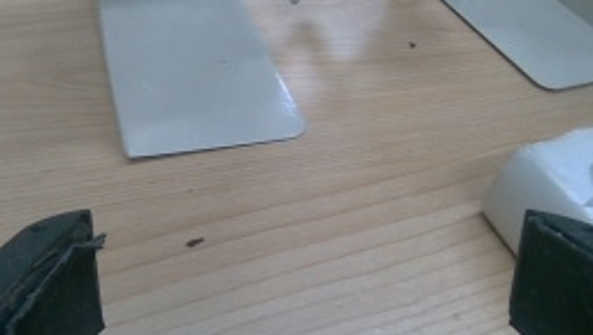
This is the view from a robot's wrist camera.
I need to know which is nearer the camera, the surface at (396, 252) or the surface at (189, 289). The surface at (189, 289)
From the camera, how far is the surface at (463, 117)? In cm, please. About 27 cm
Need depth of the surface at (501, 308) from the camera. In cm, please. About 20 cm
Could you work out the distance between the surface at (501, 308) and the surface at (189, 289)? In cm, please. About 12 cm
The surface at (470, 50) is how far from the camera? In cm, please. About 32 cm
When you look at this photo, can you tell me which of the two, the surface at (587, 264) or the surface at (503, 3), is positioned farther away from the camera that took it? The surface at (503, 3)
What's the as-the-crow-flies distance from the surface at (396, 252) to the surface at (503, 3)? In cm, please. About 23 cm
